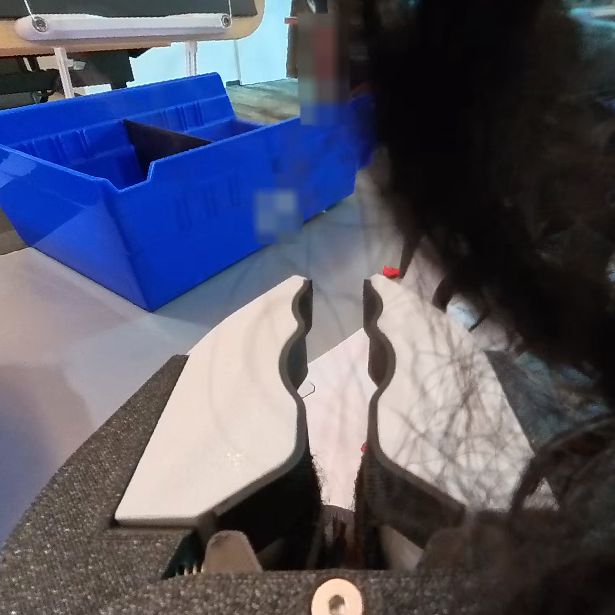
In this image, the point at (173, 254) is behind the point at (87, 178) by roughly 5.7 centimeters.
Between the point at (162, 103) and the point at (285, 562), the nearer to the camera turns out to be the point at (285, 562).
Of the point at (76, 27) and the point at (546, 388), the one farther from the camera is the point at (76, 27).
The estimated depth of the point at (529, 376) from the camera is 8.2 centimeters.
A straight line from the point at (529, 376) to the point at (173, 254) would be 26.5 centimeters long.
